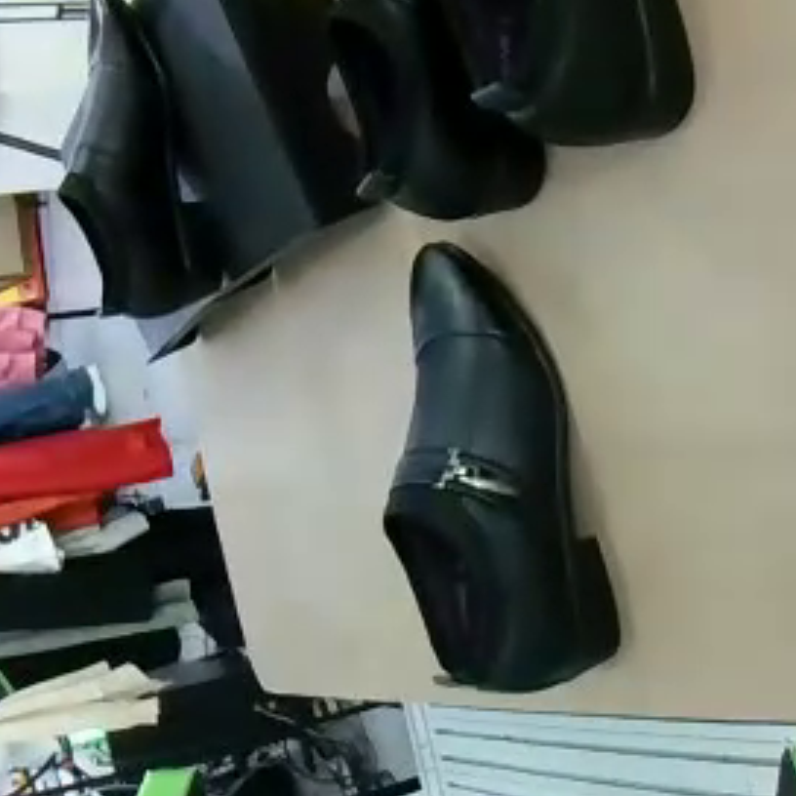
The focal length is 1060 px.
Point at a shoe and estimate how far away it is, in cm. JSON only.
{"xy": [513, 592], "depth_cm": 56.3}
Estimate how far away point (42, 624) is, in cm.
203.0
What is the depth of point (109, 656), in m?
2.19
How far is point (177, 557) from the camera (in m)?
2.26
